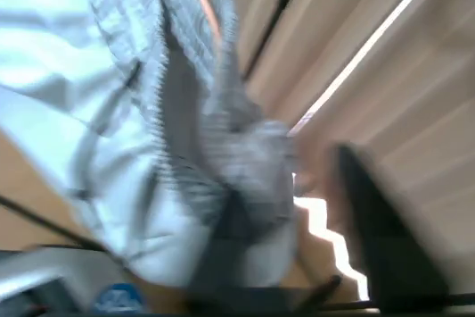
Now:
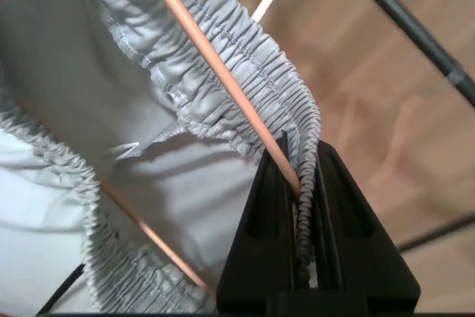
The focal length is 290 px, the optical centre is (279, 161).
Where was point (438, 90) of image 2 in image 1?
out of view
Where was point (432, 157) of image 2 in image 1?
out of view
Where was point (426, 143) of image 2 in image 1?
out of view
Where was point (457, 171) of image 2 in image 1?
out of view
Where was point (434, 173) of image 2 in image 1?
out of view
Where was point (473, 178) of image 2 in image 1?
out of view
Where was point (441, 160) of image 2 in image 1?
out of view
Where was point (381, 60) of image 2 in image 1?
out of view
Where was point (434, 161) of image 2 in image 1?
out of view
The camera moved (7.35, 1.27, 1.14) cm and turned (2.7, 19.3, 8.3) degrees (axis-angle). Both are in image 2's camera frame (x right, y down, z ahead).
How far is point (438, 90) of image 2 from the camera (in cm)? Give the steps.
In image 1: out of view, so can't triangulate
Depth ≈ 62.6 cm
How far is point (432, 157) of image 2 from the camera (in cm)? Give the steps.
In image 1: out of view, so can't triangulate
Depth ≈ 70.7 cm
